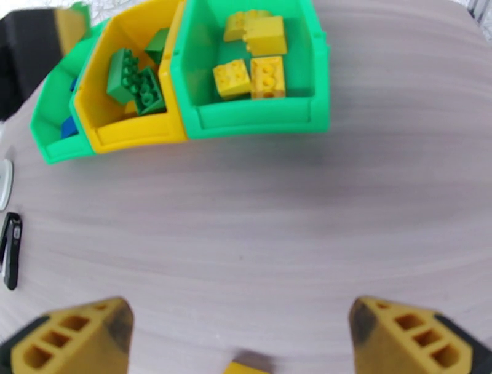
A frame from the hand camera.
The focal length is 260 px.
Which direction, right or left, in the image should the green brick seen at <154, 50> be carried to place it onto the blue lego seen at <69, 129>? left
Which way, left or right in the camera's view, would the green brick seen at <154, 50> move if kicked on the side turned away from the blue lego seen at <69, 129>? left
Reading the photo as a north-up map, which of the yellow brick seen at <264, 37> or the blue lego seen at <69, 129> would you reach first when walking in from its northern edge? the yellow brick
